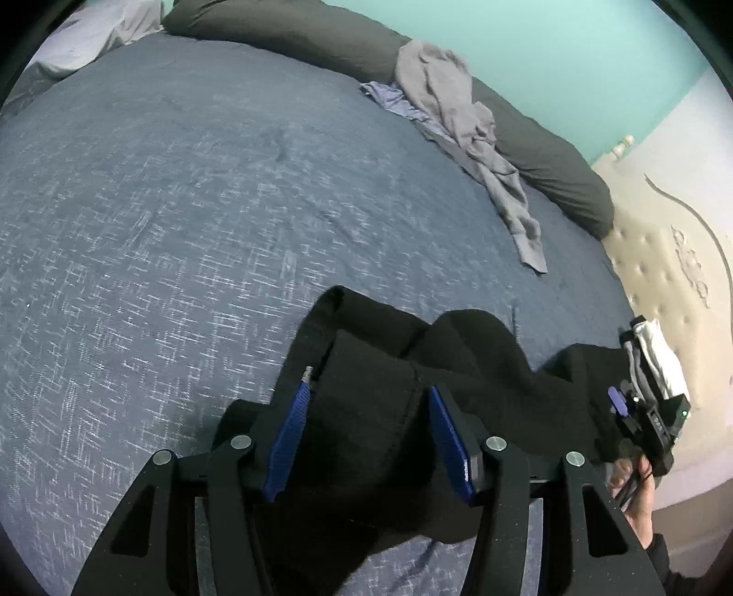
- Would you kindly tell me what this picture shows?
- A black gripper is holding a piece of dark clothing over a bed with a grey-blue cover, while a person's hand holds another gripper device at the right.
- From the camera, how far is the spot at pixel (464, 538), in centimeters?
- ~13.3 centimeters
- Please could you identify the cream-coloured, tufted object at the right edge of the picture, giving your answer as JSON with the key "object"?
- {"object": "headboard"}
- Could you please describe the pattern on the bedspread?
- It has a pattern of short, pale, criss-crossing lines on a grey-blue background.
